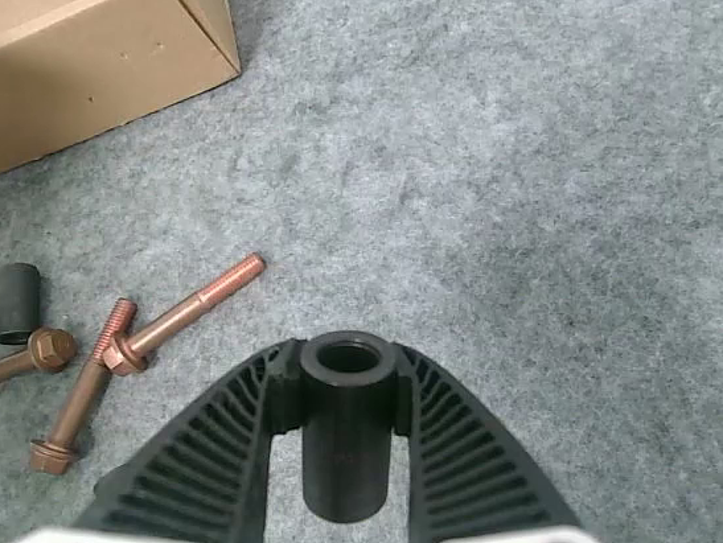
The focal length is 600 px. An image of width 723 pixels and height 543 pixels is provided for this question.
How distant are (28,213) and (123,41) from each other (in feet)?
0.353

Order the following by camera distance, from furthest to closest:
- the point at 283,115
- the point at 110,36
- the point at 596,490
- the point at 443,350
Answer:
the point at 283,115 > the point at 110,36 > the point at 443,350 > the point at 596,490

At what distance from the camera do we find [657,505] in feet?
0.625

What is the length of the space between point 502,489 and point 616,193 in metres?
0.165

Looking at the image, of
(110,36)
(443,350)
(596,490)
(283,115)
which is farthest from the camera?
(283,115)

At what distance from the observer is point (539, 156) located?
236 millimetres

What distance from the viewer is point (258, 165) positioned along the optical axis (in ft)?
0.894

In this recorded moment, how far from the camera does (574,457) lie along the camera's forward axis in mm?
201

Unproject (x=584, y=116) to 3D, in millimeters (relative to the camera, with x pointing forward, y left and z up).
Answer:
(236, -88, 61)

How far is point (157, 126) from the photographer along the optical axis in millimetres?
296

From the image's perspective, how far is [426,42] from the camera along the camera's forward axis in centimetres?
26.7

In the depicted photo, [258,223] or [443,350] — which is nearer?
[443,350]

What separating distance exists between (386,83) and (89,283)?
0.163m

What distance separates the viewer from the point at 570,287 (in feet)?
0.715

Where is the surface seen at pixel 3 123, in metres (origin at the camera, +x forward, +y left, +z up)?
(0.279, 0.167, 0.069)

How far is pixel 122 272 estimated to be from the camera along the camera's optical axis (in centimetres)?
27.4

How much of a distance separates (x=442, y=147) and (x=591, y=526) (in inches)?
5.86

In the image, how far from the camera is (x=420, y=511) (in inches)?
3.40

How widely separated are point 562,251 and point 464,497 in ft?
0.499

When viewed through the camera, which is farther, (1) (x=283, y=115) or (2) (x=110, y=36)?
(1) (x=283, y=115)

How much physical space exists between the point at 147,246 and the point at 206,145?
0.179 ft

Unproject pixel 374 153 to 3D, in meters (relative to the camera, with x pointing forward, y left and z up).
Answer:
(0.257, -0.006, 0.051)

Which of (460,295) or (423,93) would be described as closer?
(460,295)
